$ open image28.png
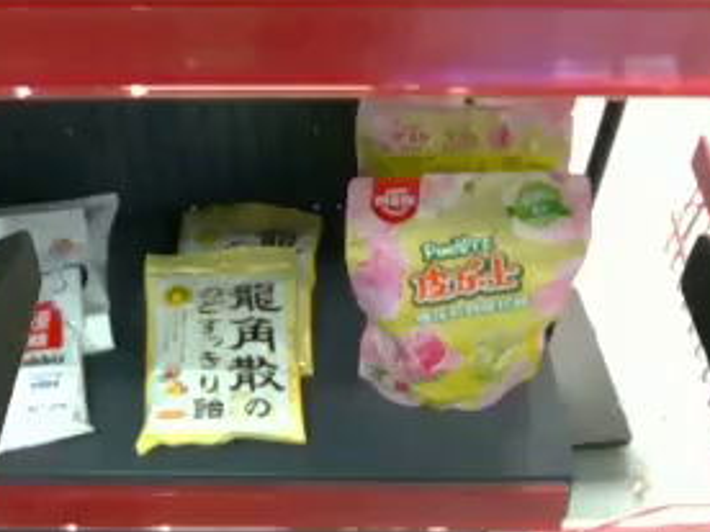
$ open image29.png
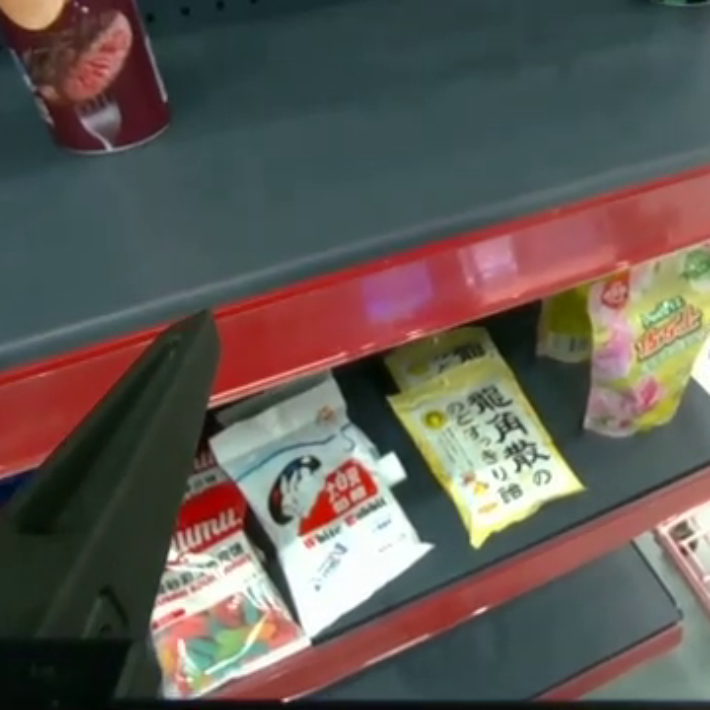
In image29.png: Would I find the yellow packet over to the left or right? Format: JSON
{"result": "right"}

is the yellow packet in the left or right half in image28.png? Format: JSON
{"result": "left"}

